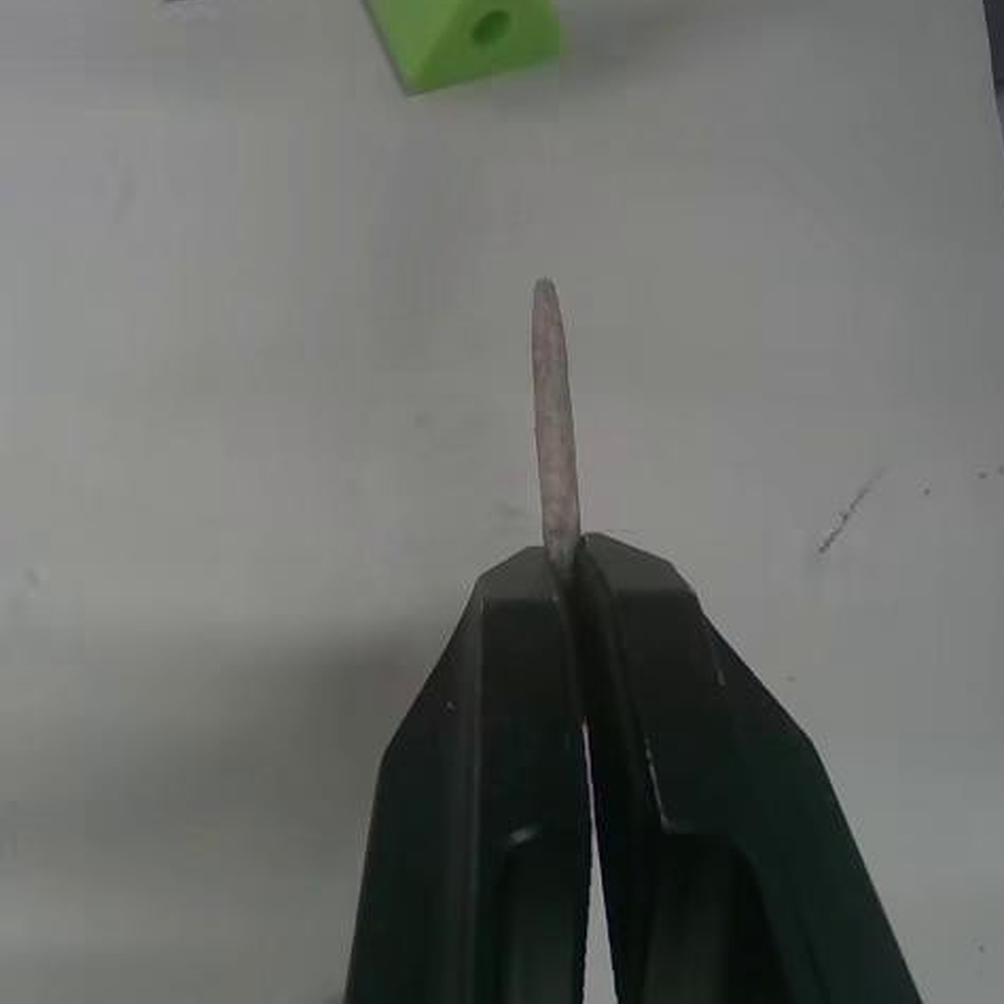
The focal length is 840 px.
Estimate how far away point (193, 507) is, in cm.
12.7
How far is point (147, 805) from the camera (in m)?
0.11
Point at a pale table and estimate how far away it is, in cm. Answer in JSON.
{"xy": [134, 520], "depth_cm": 12.6}
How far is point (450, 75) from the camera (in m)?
0.15
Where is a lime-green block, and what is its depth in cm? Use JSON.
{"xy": [460, 30], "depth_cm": 14.5}
